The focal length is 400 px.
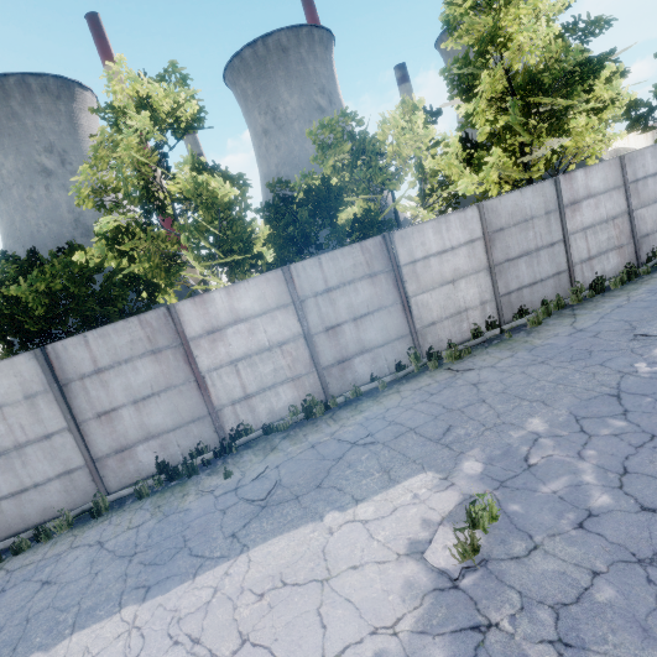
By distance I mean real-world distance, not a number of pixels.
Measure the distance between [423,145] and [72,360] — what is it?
15.7m

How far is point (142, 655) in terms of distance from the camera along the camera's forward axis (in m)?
4.66

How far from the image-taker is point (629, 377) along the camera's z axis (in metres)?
7.39

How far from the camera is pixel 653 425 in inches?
235

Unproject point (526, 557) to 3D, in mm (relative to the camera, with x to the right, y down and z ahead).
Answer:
(2187, 2540, 4486)

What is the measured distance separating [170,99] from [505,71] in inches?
459

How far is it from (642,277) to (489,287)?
5.09m

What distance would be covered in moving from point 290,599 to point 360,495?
194cm

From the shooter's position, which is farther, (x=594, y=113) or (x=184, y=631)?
(x=594, y=113)

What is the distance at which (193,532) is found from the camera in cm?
673

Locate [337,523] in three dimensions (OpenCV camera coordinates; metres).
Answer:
(0.12, 2.90, 5.89)

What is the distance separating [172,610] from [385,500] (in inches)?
129

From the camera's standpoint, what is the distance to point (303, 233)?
46.1 ft

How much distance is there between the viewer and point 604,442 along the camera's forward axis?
5931 mm

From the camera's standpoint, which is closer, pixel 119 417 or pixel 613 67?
pixel 119 417

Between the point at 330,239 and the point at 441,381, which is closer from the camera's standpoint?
the point at 441,381

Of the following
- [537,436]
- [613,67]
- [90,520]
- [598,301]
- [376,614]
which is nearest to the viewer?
[376,614]

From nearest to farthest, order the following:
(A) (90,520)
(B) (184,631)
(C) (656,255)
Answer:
(B) (184,631), (A) (90,520), (C) (656,255)

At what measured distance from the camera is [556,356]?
359 inches

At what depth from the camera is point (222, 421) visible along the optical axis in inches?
385

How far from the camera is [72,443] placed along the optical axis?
871 cm

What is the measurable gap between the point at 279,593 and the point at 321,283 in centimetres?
694

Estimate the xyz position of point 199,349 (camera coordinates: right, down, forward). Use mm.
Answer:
(-3137, 514, 9499)
